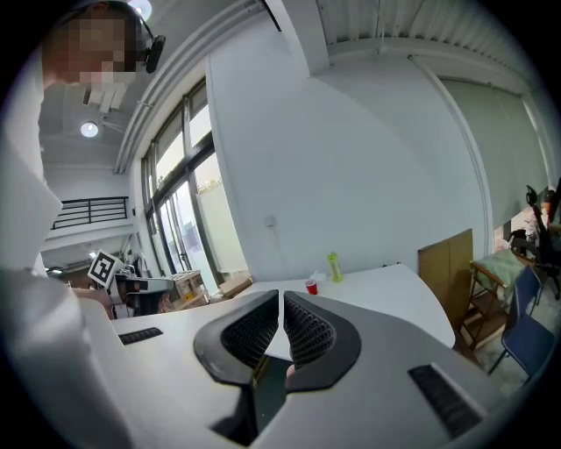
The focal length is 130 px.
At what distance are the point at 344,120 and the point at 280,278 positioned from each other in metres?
1.371

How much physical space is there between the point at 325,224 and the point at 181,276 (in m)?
1.765

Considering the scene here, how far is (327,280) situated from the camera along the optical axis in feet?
2.573

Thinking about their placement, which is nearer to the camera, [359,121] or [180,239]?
[359,121]

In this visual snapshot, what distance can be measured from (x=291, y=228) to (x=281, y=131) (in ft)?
2.627

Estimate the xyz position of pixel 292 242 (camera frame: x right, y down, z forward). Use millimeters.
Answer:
(89, 136, 1031)

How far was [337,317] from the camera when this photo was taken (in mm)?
66

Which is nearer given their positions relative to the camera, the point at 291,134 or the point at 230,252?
the point at 291,134

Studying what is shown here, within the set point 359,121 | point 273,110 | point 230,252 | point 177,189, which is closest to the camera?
point 359,121

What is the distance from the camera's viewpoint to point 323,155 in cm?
87.7

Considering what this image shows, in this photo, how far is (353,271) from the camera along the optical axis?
881mm

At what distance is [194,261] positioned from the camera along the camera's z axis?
1.949 metres

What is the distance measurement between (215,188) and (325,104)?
157.6 centimetres

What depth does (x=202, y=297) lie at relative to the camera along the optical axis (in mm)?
1435

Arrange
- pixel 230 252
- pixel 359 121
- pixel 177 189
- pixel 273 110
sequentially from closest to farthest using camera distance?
1. pixel 359 121
2. pixel 273 110
3. pixel 230 252
4. pixel 177 189

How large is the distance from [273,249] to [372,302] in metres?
0.800

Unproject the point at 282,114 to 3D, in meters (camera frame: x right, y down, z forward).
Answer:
(0.015, -0.947, 0.938)

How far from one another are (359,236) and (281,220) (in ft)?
1.941

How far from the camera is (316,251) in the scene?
3.186 feet

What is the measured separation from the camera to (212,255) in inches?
69.94

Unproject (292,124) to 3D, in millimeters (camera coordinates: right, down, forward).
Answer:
(92, -815, 924)

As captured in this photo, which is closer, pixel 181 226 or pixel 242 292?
pixel 242 292

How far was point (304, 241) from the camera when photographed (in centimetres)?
99.5
